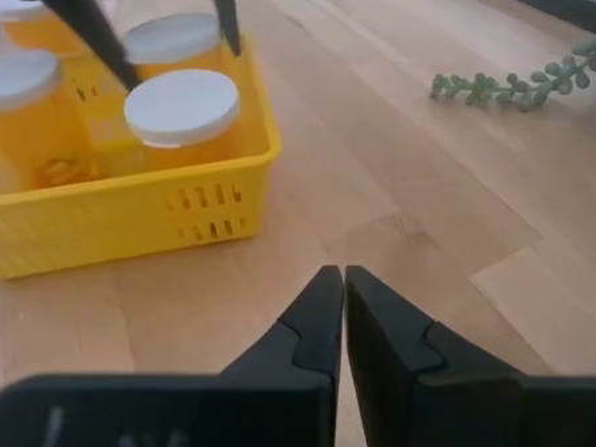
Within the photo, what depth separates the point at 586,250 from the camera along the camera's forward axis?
0.658 ft

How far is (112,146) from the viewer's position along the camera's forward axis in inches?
10.30

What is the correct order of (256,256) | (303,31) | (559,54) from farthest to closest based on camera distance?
(303,31) > (559,54) > (256,256)

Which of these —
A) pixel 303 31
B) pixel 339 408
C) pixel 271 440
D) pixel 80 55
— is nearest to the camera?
pixel 271 440

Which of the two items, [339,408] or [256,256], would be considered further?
[256,256]

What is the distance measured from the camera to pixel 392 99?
0.291 meters

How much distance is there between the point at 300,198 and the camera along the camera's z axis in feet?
0.760

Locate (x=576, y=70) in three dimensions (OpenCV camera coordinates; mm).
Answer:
(167, -92, 254)

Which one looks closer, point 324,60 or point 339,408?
point 339,408

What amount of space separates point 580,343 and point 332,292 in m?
0.139

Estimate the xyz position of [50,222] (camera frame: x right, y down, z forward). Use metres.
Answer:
(-0.100, -0.001, 0.176)

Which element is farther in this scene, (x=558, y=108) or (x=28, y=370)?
(x=558, y=108)

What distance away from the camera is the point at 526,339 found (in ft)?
0.567

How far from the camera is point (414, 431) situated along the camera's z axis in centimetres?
5.8

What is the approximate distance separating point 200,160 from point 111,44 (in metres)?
0.076

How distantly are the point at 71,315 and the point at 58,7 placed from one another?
136mm

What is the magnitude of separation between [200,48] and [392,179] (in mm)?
119

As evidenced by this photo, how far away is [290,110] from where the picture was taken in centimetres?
28.7

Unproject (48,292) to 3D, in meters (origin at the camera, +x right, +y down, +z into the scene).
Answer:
(-0.113, 0.031, 0.198)

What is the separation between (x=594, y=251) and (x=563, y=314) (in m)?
0.042

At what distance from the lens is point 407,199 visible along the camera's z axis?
0.749ft

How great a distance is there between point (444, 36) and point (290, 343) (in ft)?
1.150

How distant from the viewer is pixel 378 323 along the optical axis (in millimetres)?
73
